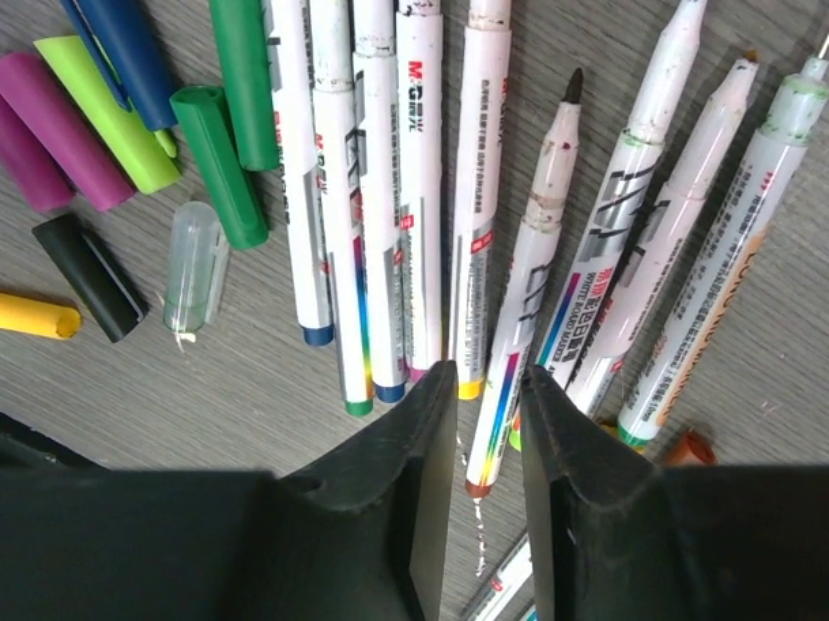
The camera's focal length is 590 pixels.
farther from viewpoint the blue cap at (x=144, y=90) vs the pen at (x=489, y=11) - The blue cap
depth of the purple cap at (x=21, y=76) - 15 centimeters
